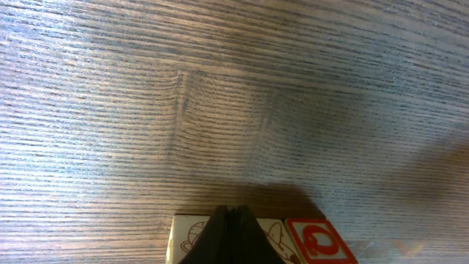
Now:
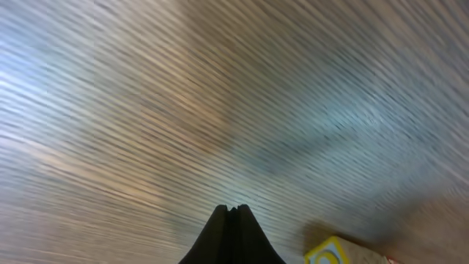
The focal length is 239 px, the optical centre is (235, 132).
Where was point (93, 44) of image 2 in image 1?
out of view
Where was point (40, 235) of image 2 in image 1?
out of view
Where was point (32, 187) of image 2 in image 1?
out of view
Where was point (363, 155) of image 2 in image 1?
[89, 103]
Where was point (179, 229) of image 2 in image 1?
out of view
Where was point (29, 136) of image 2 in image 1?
out of view
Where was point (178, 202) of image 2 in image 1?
out of view
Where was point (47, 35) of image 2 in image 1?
out of view
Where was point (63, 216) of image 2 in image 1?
out of view
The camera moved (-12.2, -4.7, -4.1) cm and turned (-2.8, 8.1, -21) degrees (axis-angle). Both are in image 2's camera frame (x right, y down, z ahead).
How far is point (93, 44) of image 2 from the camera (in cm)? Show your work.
Same point in image 1: out of view, so can't triangulate
Depth ≈ 7.6 cm
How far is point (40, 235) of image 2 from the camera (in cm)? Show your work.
Same point in image 1: out of view, so can't triangulate
Depth ≈ 12.1 cm
